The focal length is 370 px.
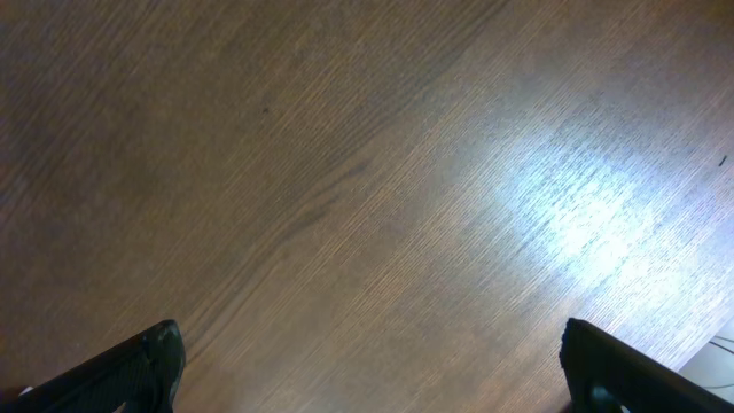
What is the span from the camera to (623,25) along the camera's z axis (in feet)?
0.960

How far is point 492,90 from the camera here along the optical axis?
0.959 feet

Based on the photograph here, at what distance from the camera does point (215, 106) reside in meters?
0.273

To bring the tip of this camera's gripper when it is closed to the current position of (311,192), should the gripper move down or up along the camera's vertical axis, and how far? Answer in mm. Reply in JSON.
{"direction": "up", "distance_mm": 45}

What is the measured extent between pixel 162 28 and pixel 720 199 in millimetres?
486

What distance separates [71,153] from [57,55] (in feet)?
0.220

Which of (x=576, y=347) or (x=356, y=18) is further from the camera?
(x=356, y=18)

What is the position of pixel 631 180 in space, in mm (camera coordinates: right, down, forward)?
(233, -21, 321)

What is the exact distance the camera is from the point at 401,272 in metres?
0.316

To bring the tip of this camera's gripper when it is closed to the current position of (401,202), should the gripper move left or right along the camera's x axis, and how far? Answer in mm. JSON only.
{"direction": "right", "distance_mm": 31}

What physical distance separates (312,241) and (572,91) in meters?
0.243

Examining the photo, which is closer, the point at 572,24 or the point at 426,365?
the point at 572,24

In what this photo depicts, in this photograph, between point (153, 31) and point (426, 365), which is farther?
point (426, 365)

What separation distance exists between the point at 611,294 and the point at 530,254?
9.5cm

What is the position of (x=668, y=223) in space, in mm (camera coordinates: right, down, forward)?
(276, 16, 334)

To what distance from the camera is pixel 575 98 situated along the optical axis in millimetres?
301

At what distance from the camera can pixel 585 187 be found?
31.8 centimetres

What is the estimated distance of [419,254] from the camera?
314 millimetres

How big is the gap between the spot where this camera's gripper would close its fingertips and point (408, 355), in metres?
0.262

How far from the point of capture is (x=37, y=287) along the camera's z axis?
0.939ft

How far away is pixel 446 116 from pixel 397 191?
7.0cm

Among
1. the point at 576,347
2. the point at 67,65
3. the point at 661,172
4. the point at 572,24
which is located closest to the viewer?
the point at 576,347

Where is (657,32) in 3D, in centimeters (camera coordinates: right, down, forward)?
(23.7, -13.9, 29.7)

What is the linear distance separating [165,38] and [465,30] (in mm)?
218

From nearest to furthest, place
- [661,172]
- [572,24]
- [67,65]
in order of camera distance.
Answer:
[67,65], [572,24], [661,172]

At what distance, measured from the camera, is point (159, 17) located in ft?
0.844

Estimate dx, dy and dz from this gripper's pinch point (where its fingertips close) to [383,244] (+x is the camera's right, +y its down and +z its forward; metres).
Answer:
(0.017, -0.002, 0.214)
